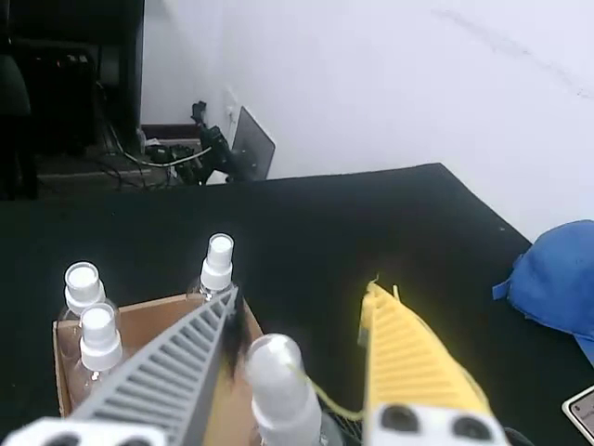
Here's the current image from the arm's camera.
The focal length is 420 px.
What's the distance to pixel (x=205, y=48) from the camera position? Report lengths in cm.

166.6cm

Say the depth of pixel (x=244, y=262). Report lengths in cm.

52.4cm

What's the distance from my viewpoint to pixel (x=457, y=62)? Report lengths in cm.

82.7cm

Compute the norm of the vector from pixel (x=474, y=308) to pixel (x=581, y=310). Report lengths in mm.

119mm

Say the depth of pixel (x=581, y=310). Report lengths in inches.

20.1in

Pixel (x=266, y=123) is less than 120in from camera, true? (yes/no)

yes

